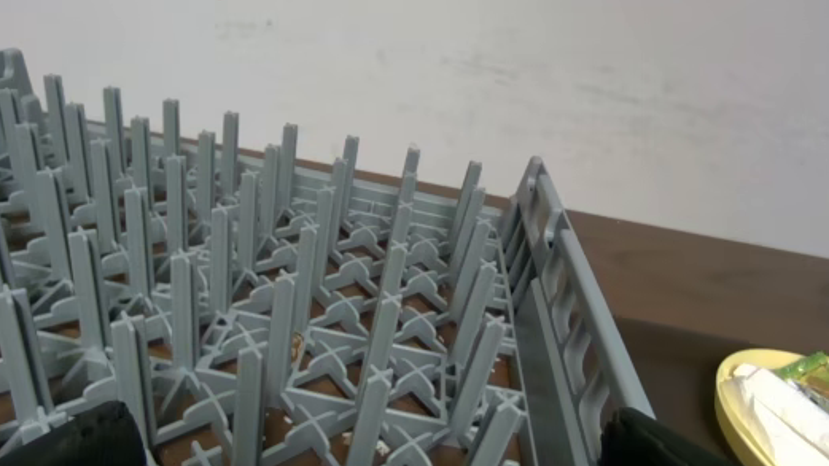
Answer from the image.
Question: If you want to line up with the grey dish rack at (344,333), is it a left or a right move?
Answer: left

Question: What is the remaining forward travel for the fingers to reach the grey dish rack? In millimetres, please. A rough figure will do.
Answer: roughly 226 mm

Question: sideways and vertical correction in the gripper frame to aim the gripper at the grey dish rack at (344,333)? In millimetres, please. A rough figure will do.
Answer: left by 19 mm, then down by 138 mm

